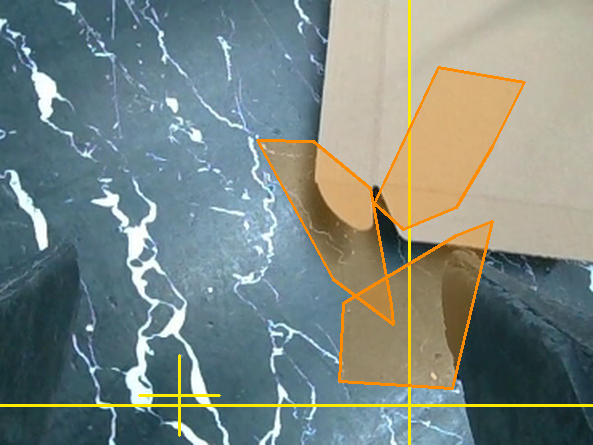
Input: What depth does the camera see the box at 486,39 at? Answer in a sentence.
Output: That's 0.332 metres.
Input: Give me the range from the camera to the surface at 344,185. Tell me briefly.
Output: About 0.308 metres.
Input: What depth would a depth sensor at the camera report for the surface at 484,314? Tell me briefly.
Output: Approximately 0.123 metres.
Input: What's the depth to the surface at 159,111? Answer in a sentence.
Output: Its depth is about 0.332 metres.
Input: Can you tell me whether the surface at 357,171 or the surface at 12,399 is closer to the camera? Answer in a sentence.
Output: The nearer one is the surface at 12,399.
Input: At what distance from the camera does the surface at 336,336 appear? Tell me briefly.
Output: 0.318 metres, roughly.
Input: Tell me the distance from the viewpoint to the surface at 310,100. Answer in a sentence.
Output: The camera is 0.343 metres from the surface at 310,100.
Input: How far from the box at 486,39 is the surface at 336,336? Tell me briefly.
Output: Looks like 0.174 metres.
